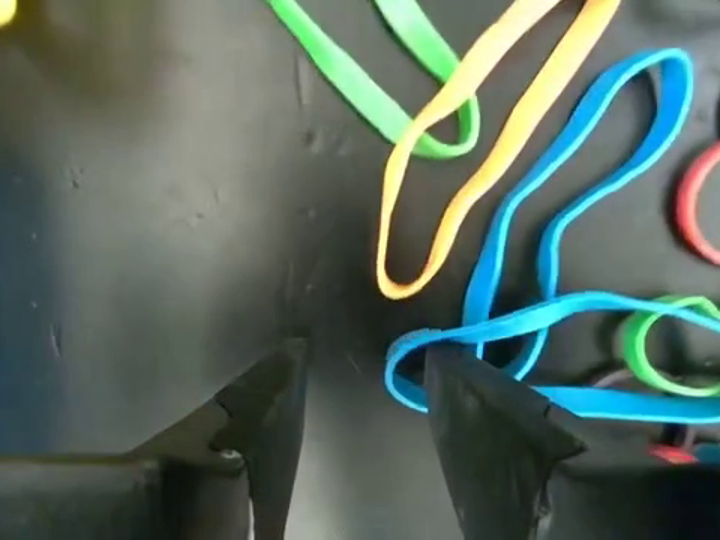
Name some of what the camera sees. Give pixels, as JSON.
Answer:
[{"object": "thin blue rubber band", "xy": [549, 275]}]

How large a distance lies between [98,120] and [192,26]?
3.0cm

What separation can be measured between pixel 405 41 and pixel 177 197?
0.061 m

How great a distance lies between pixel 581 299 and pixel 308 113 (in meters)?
0.071

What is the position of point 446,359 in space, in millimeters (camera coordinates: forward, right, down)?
(95, 16, 17)

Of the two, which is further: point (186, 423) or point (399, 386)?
point (399, 386)

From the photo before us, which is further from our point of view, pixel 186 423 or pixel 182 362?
pixel 182 362

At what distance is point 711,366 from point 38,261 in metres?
0.162

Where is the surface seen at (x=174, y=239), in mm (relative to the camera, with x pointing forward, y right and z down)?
(109, -43, -7)

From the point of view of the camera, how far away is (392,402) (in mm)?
117

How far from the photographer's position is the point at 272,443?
6.7 centimetres

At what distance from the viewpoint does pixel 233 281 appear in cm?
11.1

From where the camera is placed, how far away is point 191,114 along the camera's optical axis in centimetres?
10.6

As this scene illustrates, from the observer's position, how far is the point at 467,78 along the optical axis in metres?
0.108

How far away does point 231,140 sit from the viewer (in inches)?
4.22

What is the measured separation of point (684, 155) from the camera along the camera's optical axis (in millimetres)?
115

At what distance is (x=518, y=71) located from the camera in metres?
0.110
